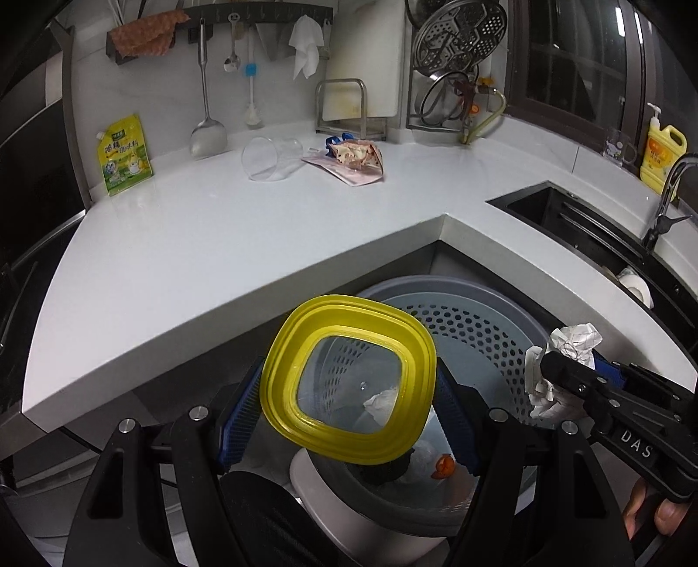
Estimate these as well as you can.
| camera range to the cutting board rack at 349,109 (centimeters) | 56.8 |
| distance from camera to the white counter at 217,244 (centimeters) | 23.0 |
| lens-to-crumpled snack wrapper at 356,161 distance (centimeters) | 35.4 |
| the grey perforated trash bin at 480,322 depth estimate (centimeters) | 30.7 |
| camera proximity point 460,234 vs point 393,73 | point 460,234 |
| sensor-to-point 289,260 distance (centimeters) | 21.1 |
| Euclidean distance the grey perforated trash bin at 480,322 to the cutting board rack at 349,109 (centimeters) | 59.1 |
